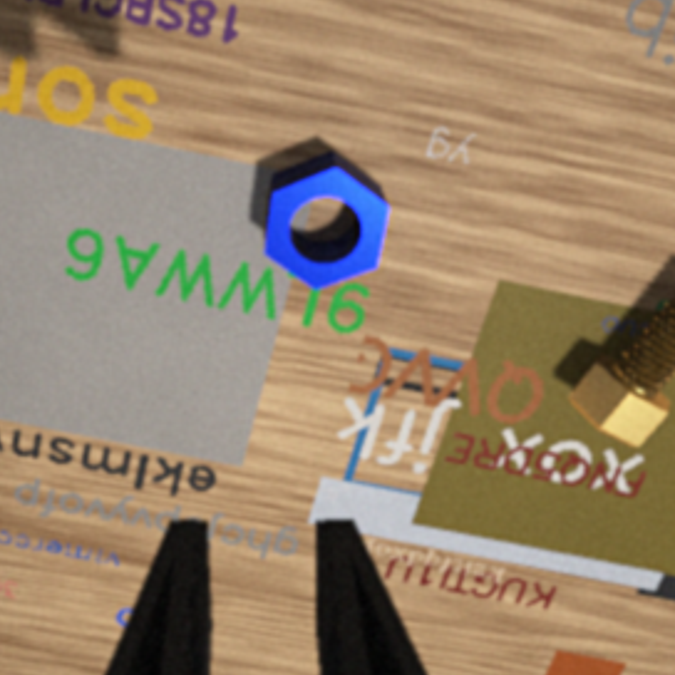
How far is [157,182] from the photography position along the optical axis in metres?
0.21

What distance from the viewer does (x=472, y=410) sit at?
0.25 m

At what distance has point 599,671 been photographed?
298mm

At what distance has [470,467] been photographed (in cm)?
26.1

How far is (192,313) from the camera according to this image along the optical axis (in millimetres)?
232

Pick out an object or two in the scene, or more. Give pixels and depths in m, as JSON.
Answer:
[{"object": "nut", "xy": [333, 251], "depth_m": 0.219}, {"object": "bolt", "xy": [648, 366], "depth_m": 0.233}]

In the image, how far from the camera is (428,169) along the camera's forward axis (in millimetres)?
219
